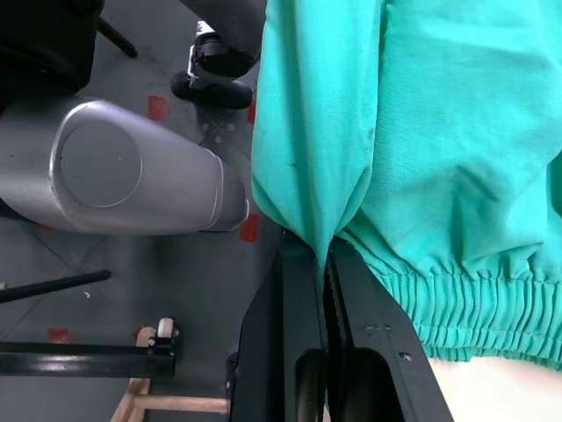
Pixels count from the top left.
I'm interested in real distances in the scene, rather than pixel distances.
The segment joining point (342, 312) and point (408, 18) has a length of 7.3 cm.
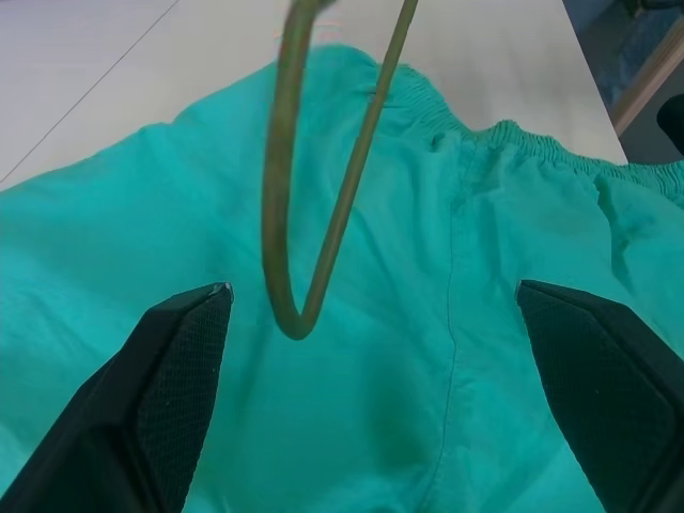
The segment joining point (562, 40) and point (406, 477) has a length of 47.0 cm.
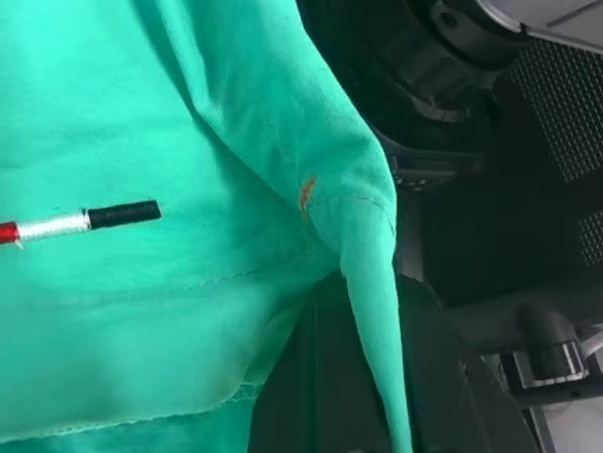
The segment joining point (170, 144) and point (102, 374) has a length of 4.4 cm.
